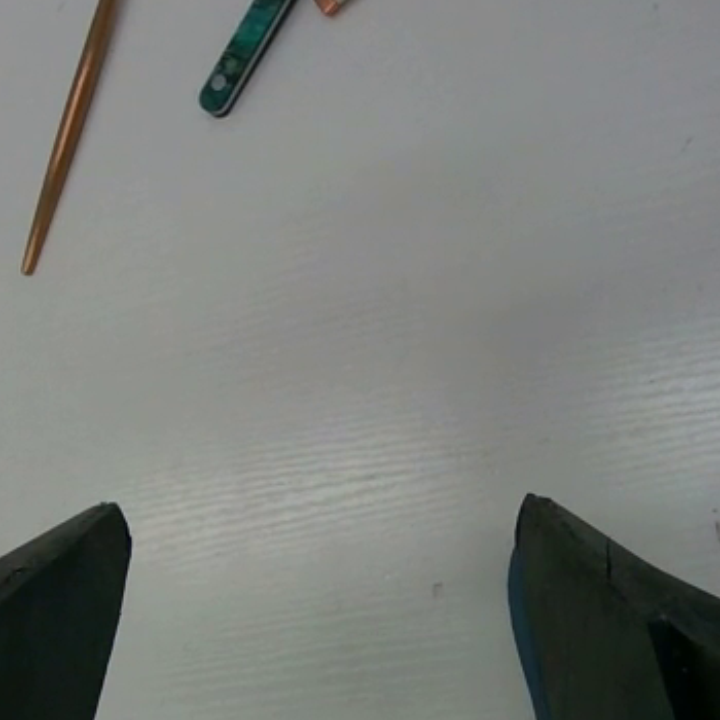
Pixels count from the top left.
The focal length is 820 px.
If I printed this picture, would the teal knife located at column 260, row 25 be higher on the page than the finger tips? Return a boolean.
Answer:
True.
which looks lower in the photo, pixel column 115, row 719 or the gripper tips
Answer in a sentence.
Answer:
Pixel column 115, row 719 is lower in the photo.
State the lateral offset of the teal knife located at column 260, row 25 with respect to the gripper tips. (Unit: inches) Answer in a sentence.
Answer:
The lateral offset of the teal knife located at column 260, row 25 from the gripper fingertips is 1.1 in to the left.
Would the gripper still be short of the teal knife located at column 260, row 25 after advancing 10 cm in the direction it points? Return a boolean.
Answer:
True
